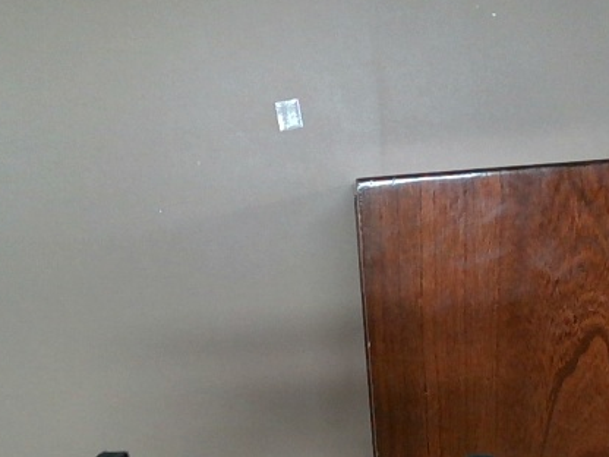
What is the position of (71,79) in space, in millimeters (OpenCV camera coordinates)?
(-237, -151, 594)

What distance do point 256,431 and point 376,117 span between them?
0.354 meters

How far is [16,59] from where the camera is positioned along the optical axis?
596mm

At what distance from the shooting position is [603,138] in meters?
0.567

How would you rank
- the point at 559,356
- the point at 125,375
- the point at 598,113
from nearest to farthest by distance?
1. the point at 559,356
2. the point at 598,113
3. the point at 125,375

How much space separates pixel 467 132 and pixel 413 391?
29.9 cm

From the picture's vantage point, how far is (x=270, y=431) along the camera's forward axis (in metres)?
0.604

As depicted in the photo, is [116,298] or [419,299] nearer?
[419,299]

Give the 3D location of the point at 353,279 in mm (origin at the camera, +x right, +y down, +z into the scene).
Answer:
(52, 53, 589)

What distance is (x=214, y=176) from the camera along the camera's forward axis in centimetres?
59.2

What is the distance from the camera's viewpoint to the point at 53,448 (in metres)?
0.619

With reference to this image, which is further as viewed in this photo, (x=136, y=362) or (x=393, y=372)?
(x=136, y=362)

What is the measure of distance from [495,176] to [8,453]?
58.7 cm

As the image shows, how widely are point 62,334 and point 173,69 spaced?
0.990 ft

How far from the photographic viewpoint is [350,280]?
0.590 meters

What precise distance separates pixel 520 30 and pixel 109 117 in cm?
42.6

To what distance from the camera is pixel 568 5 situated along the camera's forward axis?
1.842 feet

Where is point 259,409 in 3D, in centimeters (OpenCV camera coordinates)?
(-4.8, 19.4, 60.3)

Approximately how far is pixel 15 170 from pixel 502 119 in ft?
1.653

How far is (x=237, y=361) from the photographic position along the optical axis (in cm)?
60.2

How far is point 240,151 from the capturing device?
1.932ft

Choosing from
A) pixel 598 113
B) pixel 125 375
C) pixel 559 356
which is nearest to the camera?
pixel 559 356
